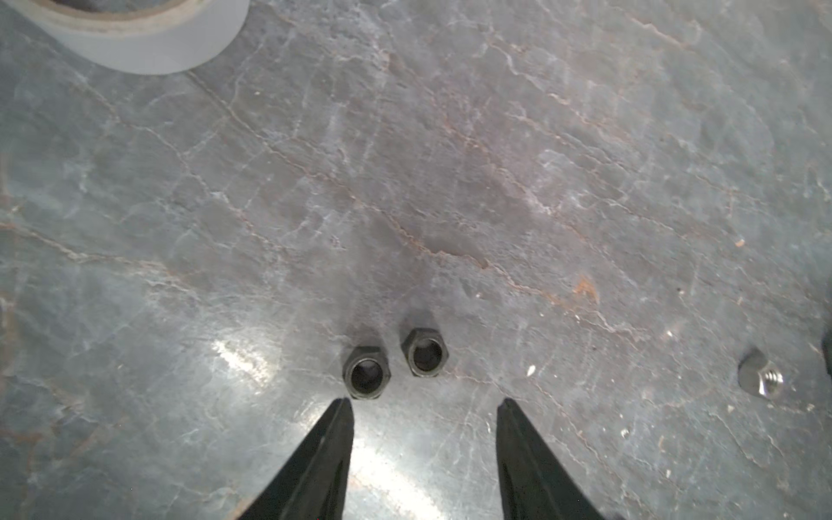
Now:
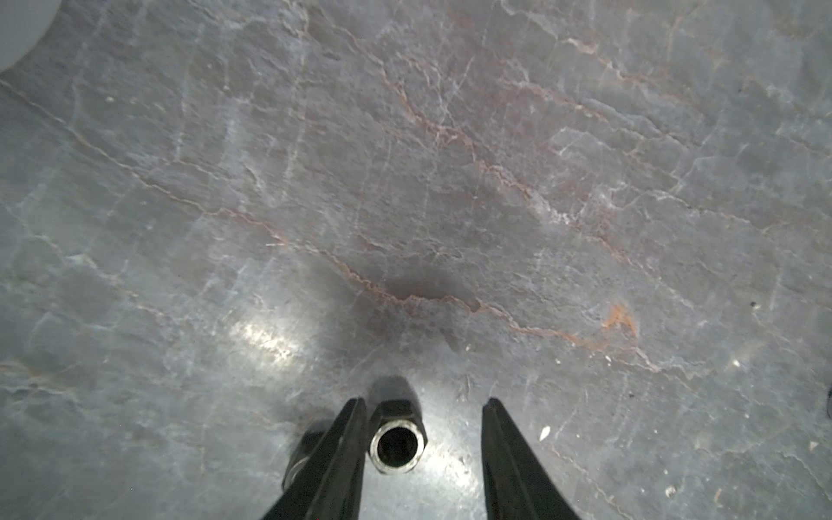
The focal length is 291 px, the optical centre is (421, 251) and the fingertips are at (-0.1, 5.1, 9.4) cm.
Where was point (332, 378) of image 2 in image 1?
[380, 305]
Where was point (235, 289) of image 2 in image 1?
[320, 230]
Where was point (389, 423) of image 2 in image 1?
[423, 336]
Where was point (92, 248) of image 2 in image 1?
[228, 188]
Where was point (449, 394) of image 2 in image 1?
[463, 329]
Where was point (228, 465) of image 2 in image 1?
[297, 364]
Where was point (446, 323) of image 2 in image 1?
[463, 274]
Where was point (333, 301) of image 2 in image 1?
[386, 248]
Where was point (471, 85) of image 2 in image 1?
[488, 114]
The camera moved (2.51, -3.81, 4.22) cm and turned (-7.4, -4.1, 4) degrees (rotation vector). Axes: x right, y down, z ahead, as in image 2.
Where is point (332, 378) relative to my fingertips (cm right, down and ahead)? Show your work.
Match in image 1: (380, 305)
Lens distortion: small
Corrected for the turn = (380, 305) rotated by (7.4, 4.1, -4) degrees = (404, 269)
Disparity in y = 269 − 378 = -109 px
Pixels from centre = 269 − 251 = 18 px
Depth = (focal length × move down − pixels from centre × move ahead) / disparity = (291 × (-3.81) − 18 × 4.22) / (-109) = (-1108.71 − 75.96) / (-109) = -1184.67 / (-109) = 10.9 cm
Right of the camera ≈ -3.3 cm
Down from the camera ≈ 4.5 cm
From the fingertips = (right, down, depth) − fingertips = (-3.3, 4.5, 10.9) − (-0.1, 5.1, 9.4) = (-3.2, -0.6, 1.5) cm
Between the fingers? no
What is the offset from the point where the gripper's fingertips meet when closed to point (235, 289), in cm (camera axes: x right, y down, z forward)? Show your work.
Match in image 1: (320, 230)
Lens distortion: small
Corrected for the turn = (320, 230) rotated by (7.4, 4.1, -4) degrees = (339, 199)
Disparity in x = 339 − 235 = 104 px
Pixels from centre = 339 − 421 = -82 px
Depth = (focal length × move right − pixels from centre × move ahead) / disparity = (291 × 2.51 − (-82) × 4.22) / 104 = (730.41 − (-346.04)) / 104 = 1076.45 / 104 = 10.4 cm
Right of the camera = (x − centre x) × depth / focal length = (235 − 421) × 10.4 / 291 = -6.6 cm
Down from the camera = (y − centre y) × depth / focal length = (289 − 251) × 10.4 / 291 = 1.4 cm
From the fingertips = (right, down, depth) − fingertips = (-6.6, 1.4, 10.4) − (-0.1, 5.1, 9.4) = (-6.5, -3.7, 1.0) cm
Between the fingers? no
